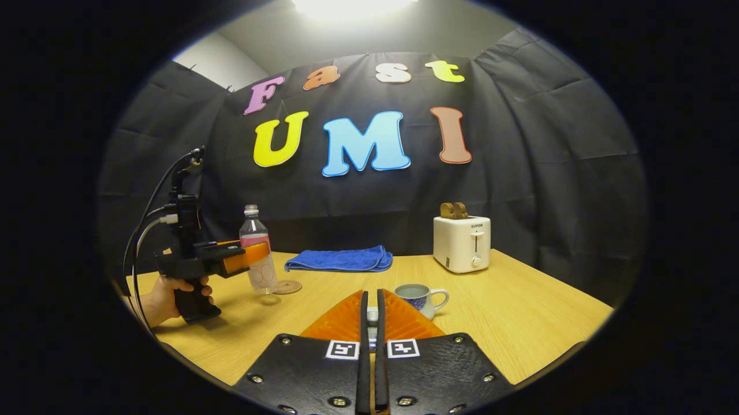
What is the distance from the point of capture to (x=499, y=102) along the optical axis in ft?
1.923

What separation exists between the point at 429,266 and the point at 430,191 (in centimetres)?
31.8

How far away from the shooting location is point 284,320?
0.252 m

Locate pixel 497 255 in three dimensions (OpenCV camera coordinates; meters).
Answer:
(0.455, 0.177, 0.531)

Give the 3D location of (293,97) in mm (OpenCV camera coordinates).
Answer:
(-417, -713, 764)

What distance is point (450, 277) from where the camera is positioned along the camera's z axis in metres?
0.425

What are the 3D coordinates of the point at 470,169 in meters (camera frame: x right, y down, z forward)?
(0.416, -0.200, 0.664)

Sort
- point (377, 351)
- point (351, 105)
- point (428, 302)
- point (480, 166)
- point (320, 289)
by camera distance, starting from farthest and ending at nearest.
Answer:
point (351, 105)
point (480, 166)
point (320, 289)
point (428, 302)
point (377, 351)

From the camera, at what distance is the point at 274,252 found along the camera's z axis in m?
0.748

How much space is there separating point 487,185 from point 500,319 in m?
0.623

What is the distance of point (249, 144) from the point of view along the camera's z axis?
73.6 cm

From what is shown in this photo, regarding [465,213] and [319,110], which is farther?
[319,110]

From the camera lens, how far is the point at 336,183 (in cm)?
70.4

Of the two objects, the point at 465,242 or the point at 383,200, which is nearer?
the point at 465,242

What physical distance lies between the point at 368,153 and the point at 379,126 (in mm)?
150

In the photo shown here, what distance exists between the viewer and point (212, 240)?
68.7 cm

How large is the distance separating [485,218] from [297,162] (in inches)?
28.76

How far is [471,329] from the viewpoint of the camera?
0.646 ft

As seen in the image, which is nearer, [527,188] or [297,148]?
[527,188]

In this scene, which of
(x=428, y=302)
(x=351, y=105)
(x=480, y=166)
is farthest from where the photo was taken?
(x=351, y=105)

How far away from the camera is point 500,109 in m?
0.590

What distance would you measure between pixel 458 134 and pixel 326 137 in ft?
1.876

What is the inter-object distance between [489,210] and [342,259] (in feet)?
2.022
